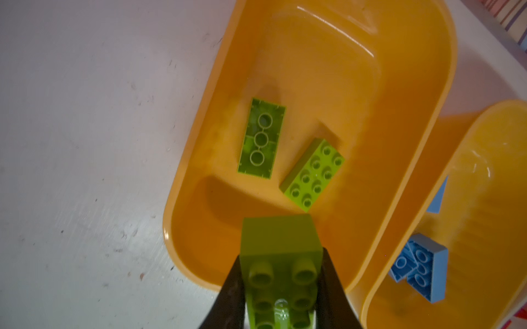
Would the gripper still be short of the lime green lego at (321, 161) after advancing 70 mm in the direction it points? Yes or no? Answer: Yes
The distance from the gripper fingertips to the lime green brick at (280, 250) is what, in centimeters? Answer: 2.9 cm
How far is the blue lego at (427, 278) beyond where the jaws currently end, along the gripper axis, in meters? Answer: 0.076 m
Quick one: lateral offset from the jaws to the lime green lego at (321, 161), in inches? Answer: 2.2 in to the right
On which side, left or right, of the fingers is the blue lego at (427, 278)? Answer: Right
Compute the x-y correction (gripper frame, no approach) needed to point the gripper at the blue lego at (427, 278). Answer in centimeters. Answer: 19.6 cm to the right, 12.9 cm down
